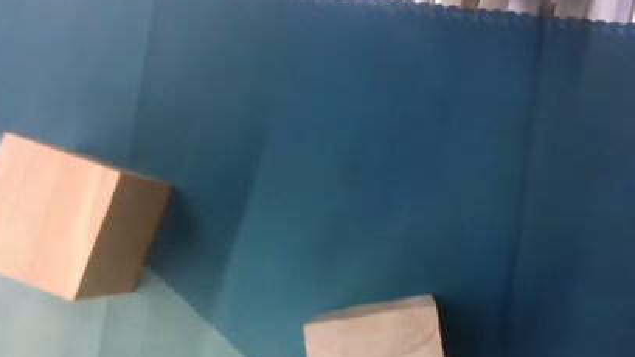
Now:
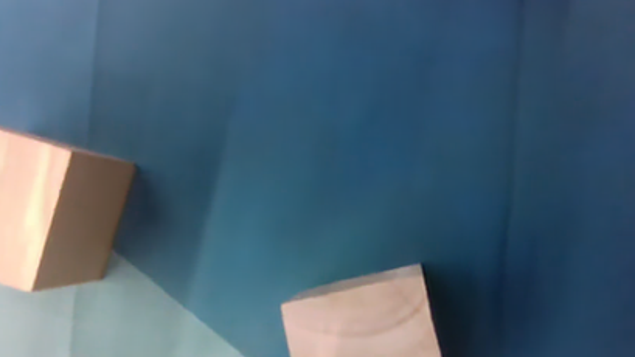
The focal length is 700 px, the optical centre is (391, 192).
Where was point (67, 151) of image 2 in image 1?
[116, 171]
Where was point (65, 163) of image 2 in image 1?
[114, 182]
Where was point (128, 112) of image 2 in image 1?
[168, 138]
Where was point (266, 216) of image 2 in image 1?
[290, 242]
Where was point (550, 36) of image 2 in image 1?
[563, 90]
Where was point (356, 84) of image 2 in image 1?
[381, 124]
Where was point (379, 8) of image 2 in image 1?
[406, 56]
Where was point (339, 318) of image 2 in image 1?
[356, 341]
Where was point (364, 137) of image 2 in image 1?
[385, 173]
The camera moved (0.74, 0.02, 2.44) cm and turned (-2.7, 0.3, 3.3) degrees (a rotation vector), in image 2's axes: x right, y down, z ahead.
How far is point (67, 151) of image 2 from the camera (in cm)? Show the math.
Same point in image 1: (116, 171)
Lens distortion: small
Corrected for the turn = (116, 171) rotated by (2.7, -0.3, -3.3) degrees = (109, 154)
Disparity in x = 109 - 67 = 42 px
Pixels from centre = 109 - 391 = -282 px
Depth = (focal length × move right - pixels from centre × move ahead) / disparity = (700 × 0.74 - (-282) × 2.44) / 42 = (518 - (-688.08)) / 42 = 1206.08 / 42 = 28.7 cm
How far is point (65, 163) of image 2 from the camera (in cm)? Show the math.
Same point in image 1: (114, 182)
Lens distortion: small
Corrected for the turn = (114, 182) rotated by (2.7, -0.3, -3.3) degrees = (108, 165)
Disparity in x = 108 - 65 = 43 px
Pixels from centre = 108 - 391 = -283 px
Depth = (focal length × move right - pixels from centre × move ahead) / disparity = (700 × 0.74 - (-283) × 2.44) / 43 = (518 - (-690.52)) / 43 = 1208.52 / 43 = 28.1 cm
